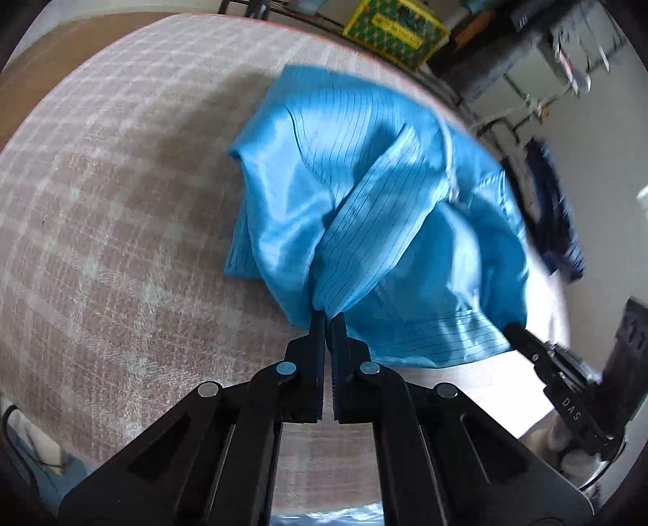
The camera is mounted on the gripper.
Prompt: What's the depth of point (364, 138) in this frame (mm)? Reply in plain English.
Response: From where the picture was taken, point (364, 138) is about 156 mm away.

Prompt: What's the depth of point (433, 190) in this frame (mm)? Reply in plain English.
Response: From where the picture was taken, point (433, 190) is about 150 mm away.

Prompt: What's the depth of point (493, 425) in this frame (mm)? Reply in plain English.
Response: From where the picture was taken, point (493, 425) is about 46 mm away.

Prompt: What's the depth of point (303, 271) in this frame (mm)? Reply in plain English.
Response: From where the picture was taken, point (303, 271) is about 126 mm away.

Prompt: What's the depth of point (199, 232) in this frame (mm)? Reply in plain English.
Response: From where the picture was taken, point (199, 232) is about 138 mm away.

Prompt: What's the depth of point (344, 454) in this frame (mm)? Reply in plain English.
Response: From where the picture was taken, point (344, 454) is about 119 mm away.

